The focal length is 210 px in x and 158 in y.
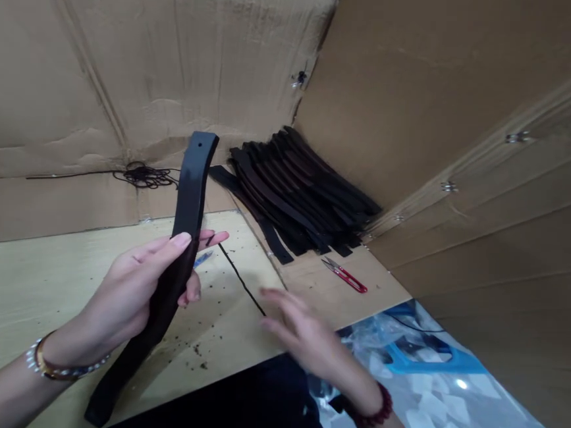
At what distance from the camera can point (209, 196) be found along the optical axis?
494mm

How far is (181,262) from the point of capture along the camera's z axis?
17.2 cm

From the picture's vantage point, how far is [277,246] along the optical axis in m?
0.414

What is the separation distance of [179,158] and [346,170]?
16.61 inches

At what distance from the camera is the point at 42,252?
0.914 feet

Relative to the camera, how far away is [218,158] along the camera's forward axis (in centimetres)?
58.4

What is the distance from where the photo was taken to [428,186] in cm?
33.3

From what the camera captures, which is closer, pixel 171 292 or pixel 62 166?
pixel 171 292

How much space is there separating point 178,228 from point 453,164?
1.127 ft

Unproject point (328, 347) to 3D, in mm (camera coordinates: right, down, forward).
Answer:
(48, 204, 243)

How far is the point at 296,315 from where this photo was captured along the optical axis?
251 millimetres

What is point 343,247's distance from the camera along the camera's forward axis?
17.94 inches

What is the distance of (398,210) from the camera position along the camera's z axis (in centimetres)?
39.5

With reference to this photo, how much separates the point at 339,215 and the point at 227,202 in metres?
0.259

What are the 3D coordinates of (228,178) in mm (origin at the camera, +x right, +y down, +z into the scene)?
(-154, -129, 547)

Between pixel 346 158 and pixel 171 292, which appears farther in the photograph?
pixel 346 158

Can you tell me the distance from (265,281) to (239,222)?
0.573ft

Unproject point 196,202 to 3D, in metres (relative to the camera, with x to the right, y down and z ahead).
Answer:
(-0.081, -0.014, 0.179)

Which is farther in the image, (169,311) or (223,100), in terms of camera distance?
(223,100)

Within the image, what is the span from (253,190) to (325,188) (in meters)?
0.154

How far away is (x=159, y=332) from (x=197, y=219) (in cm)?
14.8
